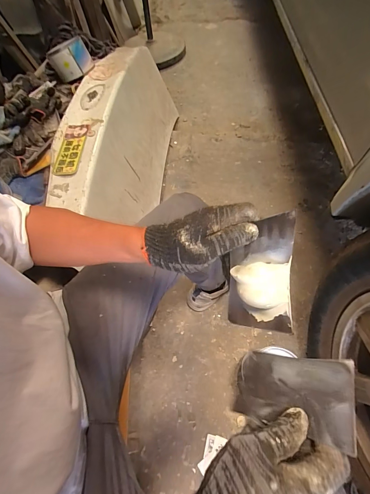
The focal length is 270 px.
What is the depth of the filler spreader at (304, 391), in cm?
27.6
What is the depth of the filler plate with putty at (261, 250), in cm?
29.5
